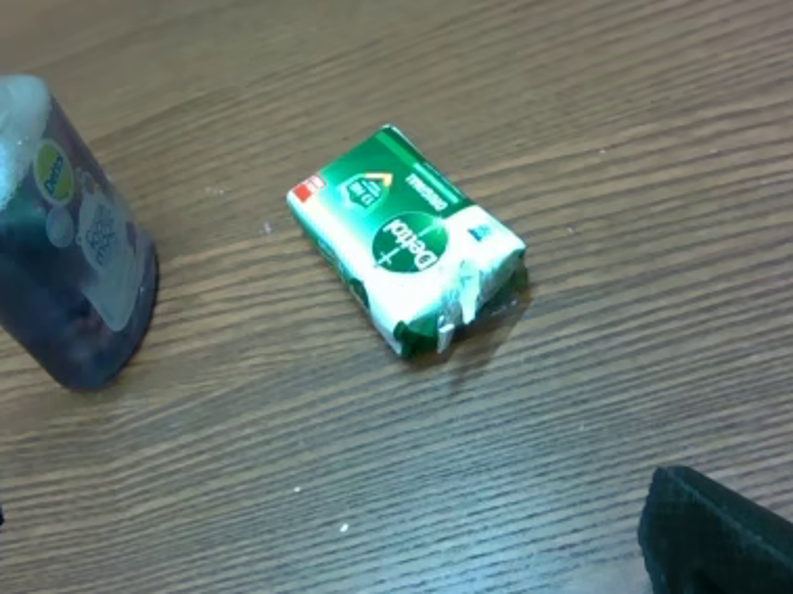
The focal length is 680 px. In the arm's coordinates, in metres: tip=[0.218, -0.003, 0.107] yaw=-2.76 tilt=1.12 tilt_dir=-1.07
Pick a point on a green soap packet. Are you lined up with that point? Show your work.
Green soap packet: pixel (411, 245)
Where the gripper would land, going straight down: below the image
Offset right in the image ≈ 0.012 m
Offset up in the image ≈ 0.123 m
Image right, in the arm's axes = (cos(yaw), sin(yaw)) = (cos(-2.76), sin(-2.76)) = (-0.928, -0.372)
Image up, in the arm's axes = (-sin(yaw), cos(yaw)) = (0.372, -0.928)
Move = offset right × image right + offset up × image up = 0.012 × (-0.928, -0.372) + 0.123 × (0.372, -0.928) = (0.035, -0.119) m
Goal = tip + move = (0.218, -0.003) + (0.035, -0.119) = (0.253, -0.122) m
Length of the move = √(0.035² + (-0.119)²) = 0.124 m
Lined up (within 0.02 m)? 0.124 ≥ 0.02, so no
